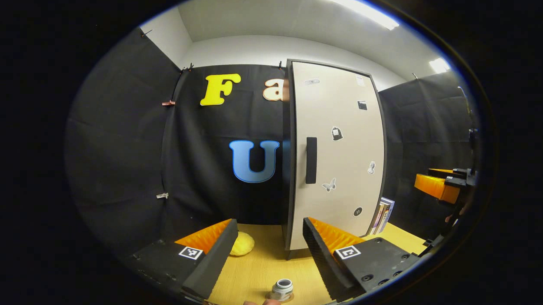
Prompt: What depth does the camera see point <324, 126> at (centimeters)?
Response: approximately 41.2 centimeters

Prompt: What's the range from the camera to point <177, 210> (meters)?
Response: approximately 0.777 meters

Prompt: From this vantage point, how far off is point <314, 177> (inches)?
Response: approximately 15.0 inches

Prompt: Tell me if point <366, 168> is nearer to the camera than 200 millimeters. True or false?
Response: false

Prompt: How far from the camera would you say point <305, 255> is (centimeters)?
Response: approximately 49.6 centimeters

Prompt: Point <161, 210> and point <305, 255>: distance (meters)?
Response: approximately 0.948 meters

